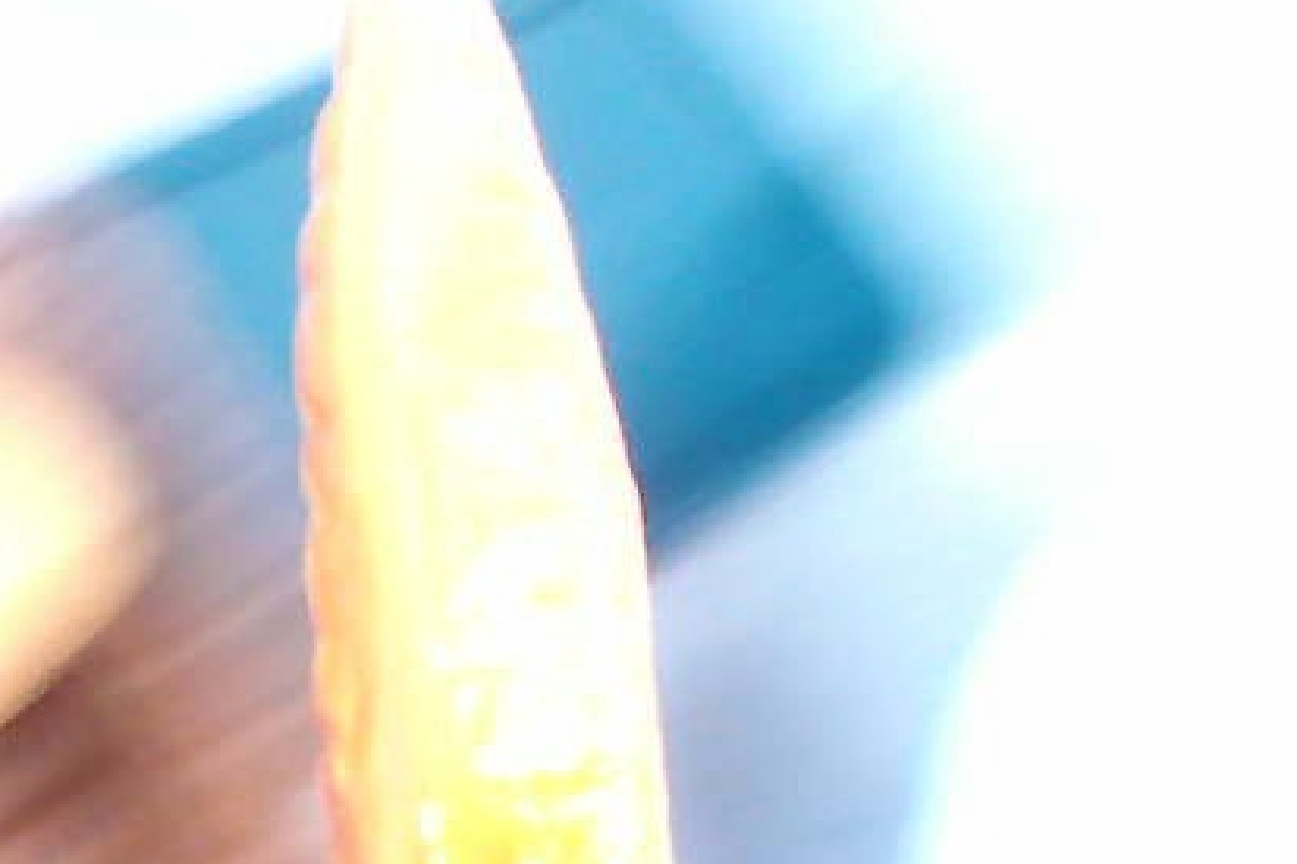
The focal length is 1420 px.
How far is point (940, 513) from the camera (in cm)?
39.6
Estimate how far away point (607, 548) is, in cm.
11.7
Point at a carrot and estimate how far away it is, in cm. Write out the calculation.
Pixel: (482, 673)
Edges: (318, 711), (655, 675)
Size in the image = √((655 − 318)² + (711 − 675)²) = 339 px
Actual size ≈ 2.8 cm
Distance = focal length × actual size / size in the image = 1420 × 2.8 / 339 = 11.7 cm
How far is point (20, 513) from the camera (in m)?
0.271
